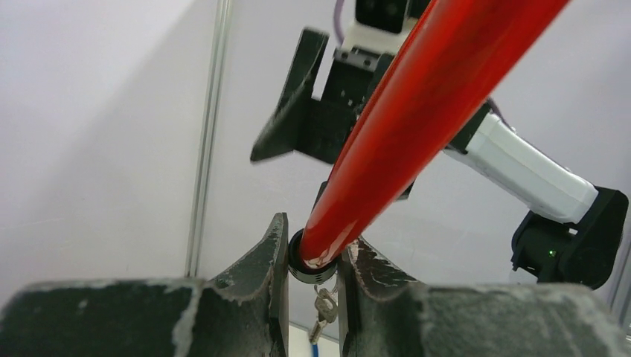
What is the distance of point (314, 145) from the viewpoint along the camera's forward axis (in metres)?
0.277

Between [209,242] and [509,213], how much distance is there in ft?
2.626

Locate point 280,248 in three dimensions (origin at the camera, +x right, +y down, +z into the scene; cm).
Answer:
(-1.3, 2.1, 10.1)

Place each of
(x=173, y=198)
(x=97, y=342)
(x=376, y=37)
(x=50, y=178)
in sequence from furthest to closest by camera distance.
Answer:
(x=173, y=198) > (x=50, y=178) > (x=376, y=37) > (x=97, y=342)

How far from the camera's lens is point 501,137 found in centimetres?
35.0

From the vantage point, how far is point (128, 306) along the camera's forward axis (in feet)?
0.108

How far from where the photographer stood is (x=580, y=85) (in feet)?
2.108

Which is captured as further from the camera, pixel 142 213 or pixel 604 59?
pixel 142 213

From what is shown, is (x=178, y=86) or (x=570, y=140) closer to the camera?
(x=570, y=140)

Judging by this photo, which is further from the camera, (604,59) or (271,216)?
(271,216)

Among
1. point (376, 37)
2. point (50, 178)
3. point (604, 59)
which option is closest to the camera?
point (376, 37)

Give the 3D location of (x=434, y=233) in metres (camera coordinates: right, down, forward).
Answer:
(0.267, 0.126, 0.753)

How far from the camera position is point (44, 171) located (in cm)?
56.1

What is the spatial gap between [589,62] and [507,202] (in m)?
0.318

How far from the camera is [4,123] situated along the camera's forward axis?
0.496 meters

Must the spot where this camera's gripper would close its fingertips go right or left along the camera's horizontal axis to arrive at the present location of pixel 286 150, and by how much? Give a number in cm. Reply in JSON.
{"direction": "left", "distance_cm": 2.6}

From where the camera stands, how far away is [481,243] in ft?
2.368

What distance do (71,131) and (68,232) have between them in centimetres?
19.9

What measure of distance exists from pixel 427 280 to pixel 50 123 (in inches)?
32.60

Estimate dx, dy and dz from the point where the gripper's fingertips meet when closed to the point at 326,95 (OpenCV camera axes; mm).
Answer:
(7, -91, 127)

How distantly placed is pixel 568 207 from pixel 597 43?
0.468 metres

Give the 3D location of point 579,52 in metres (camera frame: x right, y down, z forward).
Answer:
(0.520, -0.256, 0.639)

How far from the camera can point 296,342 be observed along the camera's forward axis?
72.8 centimetres

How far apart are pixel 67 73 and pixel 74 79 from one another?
0.050 ft

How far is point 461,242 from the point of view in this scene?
0.735m

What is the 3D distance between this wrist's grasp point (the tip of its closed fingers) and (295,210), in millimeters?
724

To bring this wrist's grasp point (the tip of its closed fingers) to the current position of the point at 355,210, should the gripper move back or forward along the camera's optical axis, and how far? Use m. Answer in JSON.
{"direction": "back", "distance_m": 0.069}
